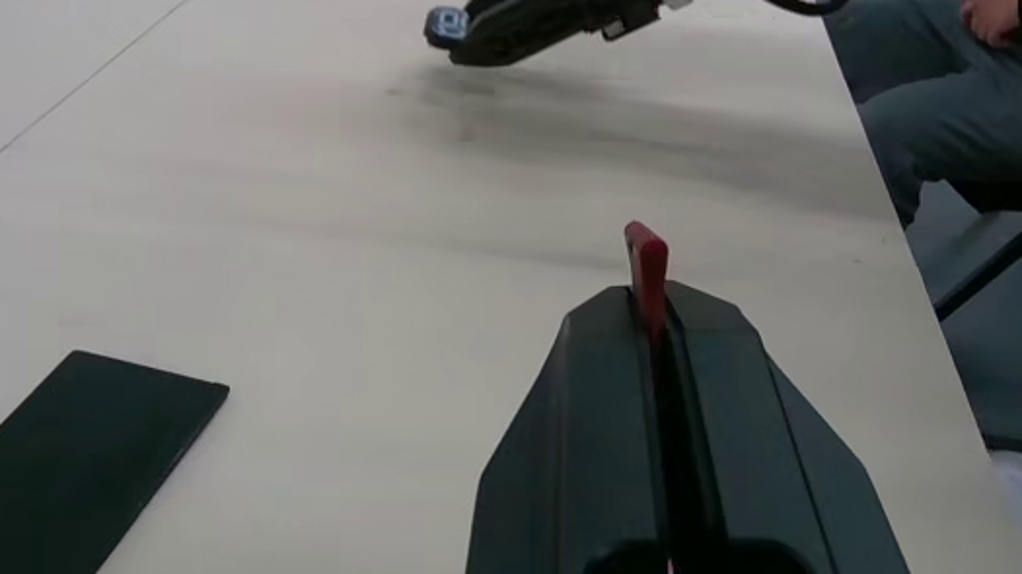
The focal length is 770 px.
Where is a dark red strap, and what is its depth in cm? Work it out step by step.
Pixel: (645, 267)
Opposite edges: (644, 224), (660, 336)
Span in the image = sqrt((660 - 644)^2 + (336 - 224)^2) = 113 px
Real span: about 1.3 cm
Distance = focal length * real span / span in the image = 770 * 1.3 / 113 = 8.9 cm
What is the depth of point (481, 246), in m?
0.307
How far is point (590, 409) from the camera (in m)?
0.069
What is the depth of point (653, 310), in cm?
8.2
